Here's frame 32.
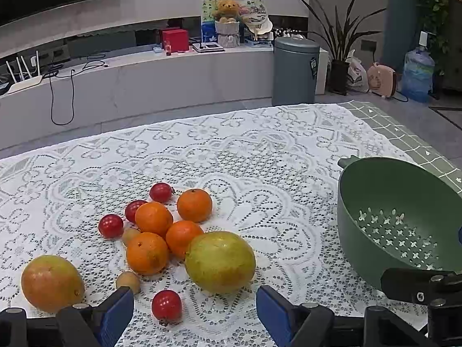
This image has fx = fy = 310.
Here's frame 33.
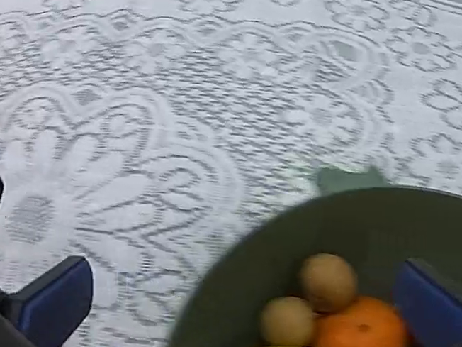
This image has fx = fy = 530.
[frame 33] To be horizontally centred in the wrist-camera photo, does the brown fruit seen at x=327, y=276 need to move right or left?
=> left
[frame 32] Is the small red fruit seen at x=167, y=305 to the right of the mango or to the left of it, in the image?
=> right
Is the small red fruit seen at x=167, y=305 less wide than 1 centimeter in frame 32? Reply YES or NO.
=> NO
